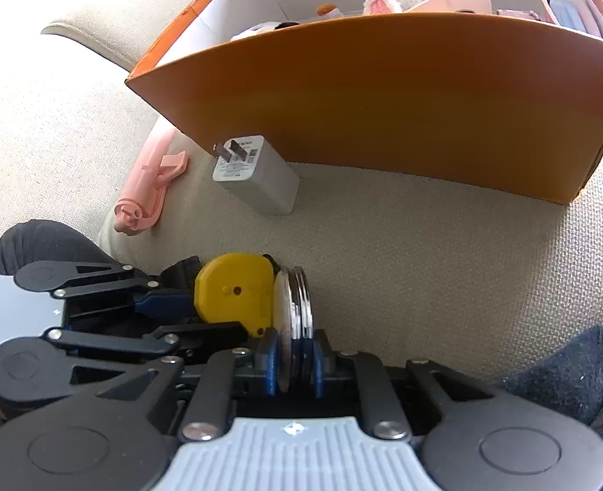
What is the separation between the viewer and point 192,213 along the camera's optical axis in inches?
10.75

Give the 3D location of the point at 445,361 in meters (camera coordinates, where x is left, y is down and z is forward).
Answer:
(-0.076, 0.060, 0.151)

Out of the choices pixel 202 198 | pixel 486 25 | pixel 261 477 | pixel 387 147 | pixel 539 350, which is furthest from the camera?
pixel 202 198

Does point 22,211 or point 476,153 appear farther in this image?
point 22,211

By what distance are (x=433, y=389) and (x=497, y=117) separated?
4.79 inches

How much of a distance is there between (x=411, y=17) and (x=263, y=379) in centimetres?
13.4

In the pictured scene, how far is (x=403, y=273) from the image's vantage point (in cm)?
18.0

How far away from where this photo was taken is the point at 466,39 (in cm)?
9.1

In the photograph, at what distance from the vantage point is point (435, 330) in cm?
16.0

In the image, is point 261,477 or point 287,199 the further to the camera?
point 287,199

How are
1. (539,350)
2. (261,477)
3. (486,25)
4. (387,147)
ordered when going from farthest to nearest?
(387,147), (539,350), (486,25), (261,477)

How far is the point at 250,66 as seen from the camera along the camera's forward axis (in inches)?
5.93

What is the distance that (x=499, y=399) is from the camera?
0.060 meters

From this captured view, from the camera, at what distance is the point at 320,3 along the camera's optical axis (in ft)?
0.957

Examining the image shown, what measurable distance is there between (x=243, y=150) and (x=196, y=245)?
0.333ft

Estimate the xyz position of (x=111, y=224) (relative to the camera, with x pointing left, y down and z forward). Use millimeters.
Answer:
(225, -27, 336)

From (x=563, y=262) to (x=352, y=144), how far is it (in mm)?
147

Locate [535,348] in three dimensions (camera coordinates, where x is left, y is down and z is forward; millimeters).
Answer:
(-124, 53, 131)

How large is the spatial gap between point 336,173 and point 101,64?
0.426 metres

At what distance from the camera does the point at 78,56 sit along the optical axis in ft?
1.119

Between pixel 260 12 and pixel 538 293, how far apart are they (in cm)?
35.8

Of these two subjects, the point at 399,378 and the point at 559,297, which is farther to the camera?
the point at 559,297

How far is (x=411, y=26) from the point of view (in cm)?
9.7
